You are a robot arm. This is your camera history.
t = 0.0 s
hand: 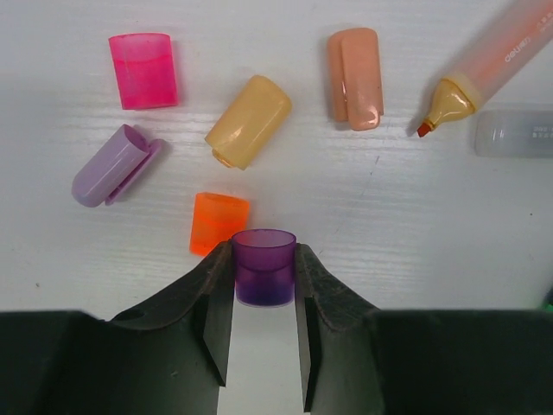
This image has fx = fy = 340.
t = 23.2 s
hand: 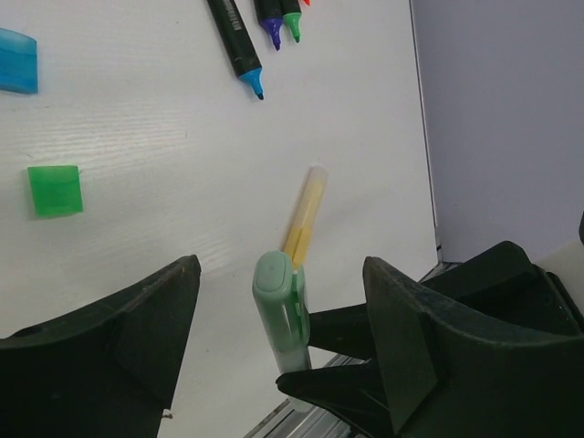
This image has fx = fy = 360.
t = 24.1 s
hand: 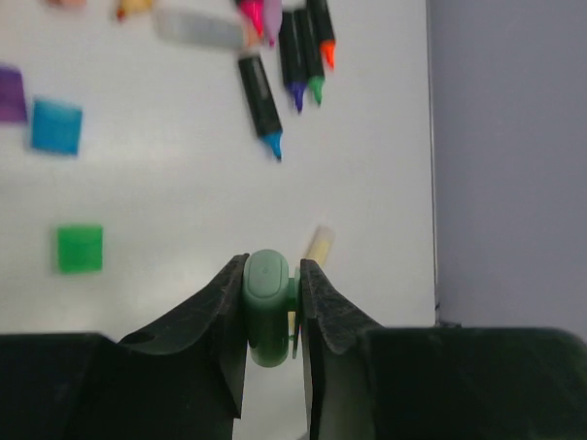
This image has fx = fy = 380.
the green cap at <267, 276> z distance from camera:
4.8 in
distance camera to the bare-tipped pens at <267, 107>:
13.2 in
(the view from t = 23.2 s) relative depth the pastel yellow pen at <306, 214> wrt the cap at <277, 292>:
10.0 in
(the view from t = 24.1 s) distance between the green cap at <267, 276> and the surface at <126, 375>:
3.1 in
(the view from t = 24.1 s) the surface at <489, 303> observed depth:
27.0 in
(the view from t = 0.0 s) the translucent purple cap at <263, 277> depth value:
5.8 in
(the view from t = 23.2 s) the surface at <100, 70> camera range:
9.6 in
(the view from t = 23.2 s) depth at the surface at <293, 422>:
15.3 in
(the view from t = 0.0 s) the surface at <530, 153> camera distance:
6.6 in
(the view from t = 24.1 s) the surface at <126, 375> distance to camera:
1.8 in
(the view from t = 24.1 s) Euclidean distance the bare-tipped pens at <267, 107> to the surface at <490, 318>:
23.2 in
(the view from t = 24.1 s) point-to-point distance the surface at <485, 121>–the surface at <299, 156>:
15.9 in
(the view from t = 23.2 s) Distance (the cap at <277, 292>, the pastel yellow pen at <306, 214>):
10.1 in
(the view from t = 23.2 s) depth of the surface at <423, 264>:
24.2 in
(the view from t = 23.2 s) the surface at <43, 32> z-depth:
8.7 in
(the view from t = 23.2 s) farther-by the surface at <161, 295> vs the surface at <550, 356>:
2.6 in
